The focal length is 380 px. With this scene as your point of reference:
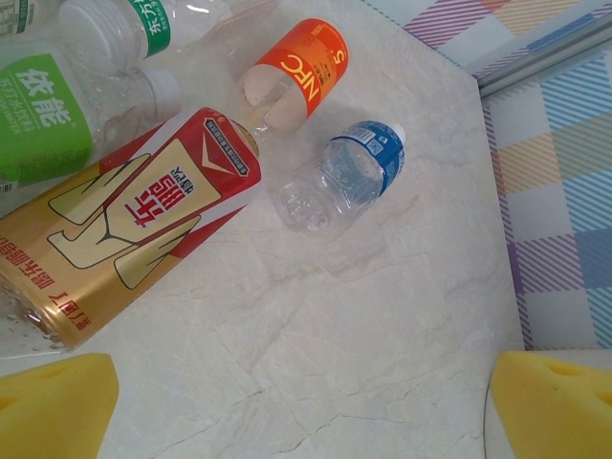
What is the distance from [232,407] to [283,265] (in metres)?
0.110

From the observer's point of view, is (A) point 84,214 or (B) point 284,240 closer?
(A) point 84,214

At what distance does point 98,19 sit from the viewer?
19.9 centimetres

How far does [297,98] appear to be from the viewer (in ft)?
0.899

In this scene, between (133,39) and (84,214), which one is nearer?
(84,214)

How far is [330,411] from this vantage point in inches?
11.97

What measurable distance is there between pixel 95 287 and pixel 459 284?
0.430 meters

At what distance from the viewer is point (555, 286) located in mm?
604

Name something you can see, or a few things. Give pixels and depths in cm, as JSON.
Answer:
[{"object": "small blue-labelled bottle", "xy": [349, 177], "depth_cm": 31.4}, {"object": "table", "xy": [402, 325], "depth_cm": 38.5}, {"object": "green-labelled bottle", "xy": [48, 120], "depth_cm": 16.5}, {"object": "orange-labelled bottle", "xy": [301, 81], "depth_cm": 27.3}, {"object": "red-and-gold bottle", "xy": [124, 225], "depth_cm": 16.9}]

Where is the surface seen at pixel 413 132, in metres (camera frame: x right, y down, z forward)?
(0.144, -0.125, 0.477)

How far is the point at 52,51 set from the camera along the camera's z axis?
0.569 ft

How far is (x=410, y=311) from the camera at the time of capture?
0.400 meters

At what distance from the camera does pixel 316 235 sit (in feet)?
1.094

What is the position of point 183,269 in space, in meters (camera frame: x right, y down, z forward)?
(-0.078, 0.026, 0.250)

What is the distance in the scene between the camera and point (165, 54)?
273 millimetres

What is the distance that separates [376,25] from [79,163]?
419 mm

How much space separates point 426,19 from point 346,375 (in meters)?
0.490

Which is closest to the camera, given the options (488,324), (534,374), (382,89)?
(534,374)
